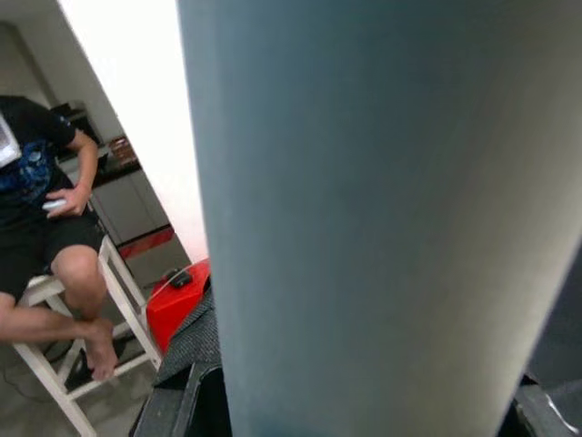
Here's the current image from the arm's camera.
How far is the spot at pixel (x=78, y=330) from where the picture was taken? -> 43.4 in
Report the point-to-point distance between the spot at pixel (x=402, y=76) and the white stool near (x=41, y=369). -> 53.6 in
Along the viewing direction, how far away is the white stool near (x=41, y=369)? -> 41.8 in
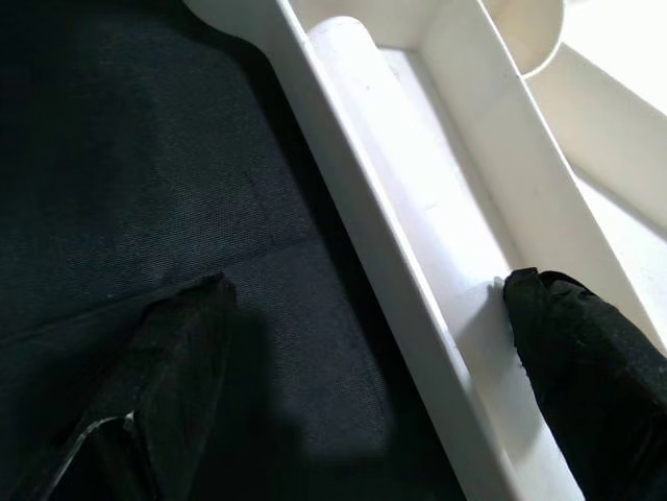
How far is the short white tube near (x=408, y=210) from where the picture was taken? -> 4.5 in
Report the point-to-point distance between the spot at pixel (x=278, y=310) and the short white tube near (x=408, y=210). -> 1.8 in
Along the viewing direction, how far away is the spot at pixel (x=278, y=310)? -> 4.7 in
